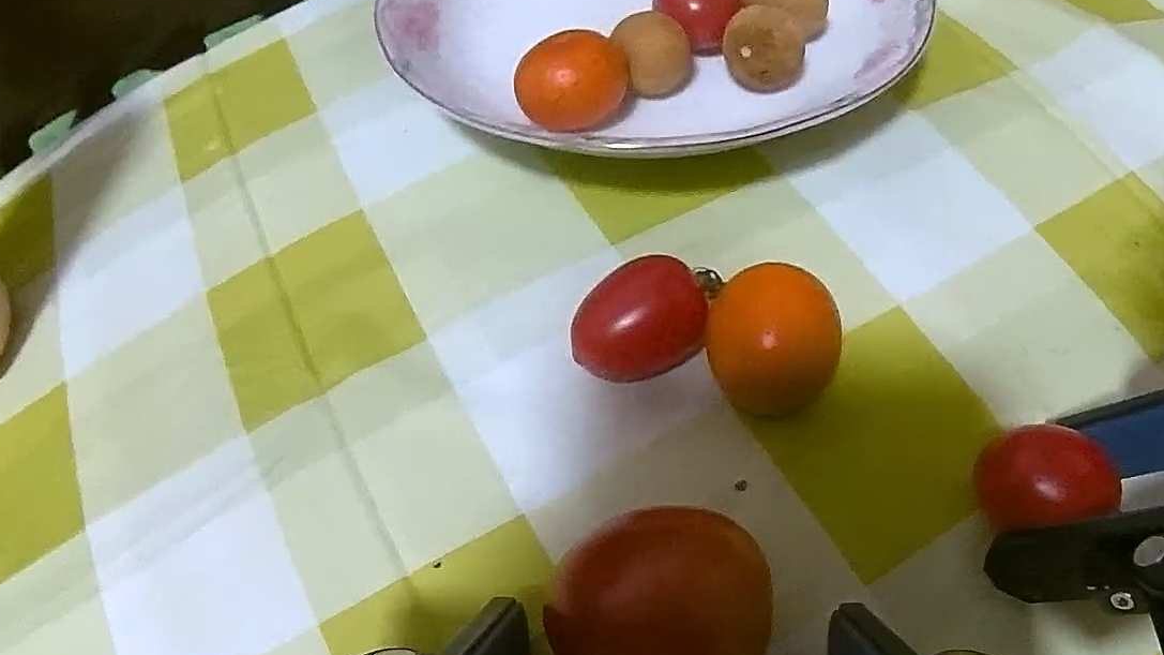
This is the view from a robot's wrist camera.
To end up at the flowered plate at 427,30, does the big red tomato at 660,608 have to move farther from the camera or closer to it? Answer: Farther.
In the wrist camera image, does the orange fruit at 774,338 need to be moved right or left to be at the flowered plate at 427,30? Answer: Left.
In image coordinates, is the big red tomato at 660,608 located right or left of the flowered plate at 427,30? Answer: Right.
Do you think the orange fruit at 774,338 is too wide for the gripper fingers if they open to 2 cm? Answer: Yes.
